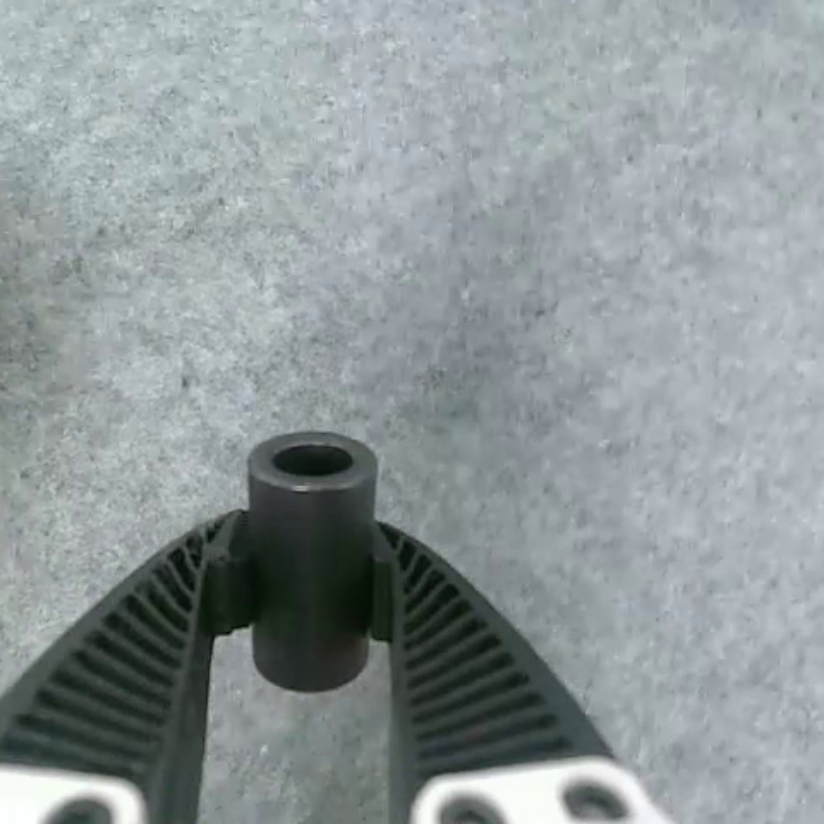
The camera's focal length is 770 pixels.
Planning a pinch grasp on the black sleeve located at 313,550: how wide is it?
Around 1.8 centimeters across.
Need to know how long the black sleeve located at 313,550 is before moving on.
It's about 4.2 centimeters long.
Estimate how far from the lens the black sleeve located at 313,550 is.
11.3 centimeters from the camera.
